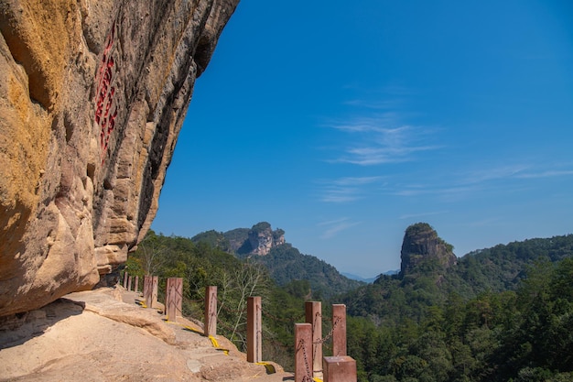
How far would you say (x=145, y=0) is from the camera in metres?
5.57

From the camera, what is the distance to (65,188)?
3.81 metres

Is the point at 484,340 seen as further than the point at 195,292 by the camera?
Yes

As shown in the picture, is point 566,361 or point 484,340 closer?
point 566,361

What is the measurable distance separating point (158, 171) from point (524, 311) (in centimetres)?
3930

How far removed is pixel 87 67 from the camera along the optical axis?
3572 mm

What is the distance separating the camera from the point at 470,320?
48062 mm

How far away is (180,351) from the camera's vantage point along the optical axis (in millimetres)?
6445

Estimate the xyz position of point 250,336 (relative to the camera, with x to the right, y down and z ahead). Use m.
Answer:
(-0.68, 2.73, 7.48)

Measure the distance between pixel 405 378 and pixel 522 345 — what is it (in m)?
13.4

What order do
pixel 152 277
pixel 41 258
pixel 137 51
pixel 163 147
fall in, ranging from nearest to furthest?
pixel 41 258 < pixel 137 51 < pixel 163 147 < pixel 152 277

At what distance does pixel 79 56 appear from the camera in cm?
323

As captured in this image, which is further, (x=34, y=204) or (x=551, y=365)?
(x=551, y=365)

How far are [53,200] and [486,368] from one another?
125 ft

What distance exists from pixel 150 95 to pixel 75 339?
177 inches

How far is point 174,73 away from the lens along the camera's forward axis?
8.40m

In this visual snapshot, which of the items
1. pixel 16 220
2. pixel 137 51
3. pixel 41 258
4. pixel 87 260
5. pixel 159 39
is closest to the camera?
pixel 16 220

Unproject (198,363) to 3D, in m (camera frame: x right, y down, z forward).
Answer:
(-1.46, 2.85, 6.60)

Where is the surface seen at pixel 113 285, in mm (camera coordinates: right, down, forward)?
(-4894, 2674, 11312)

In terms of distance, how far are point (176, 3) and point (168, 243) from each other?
186ft

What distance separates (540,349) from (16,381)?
32.0 meters

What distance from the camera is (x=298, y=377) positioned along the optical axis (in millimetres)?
5867

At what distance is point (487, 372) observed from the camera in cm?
3278
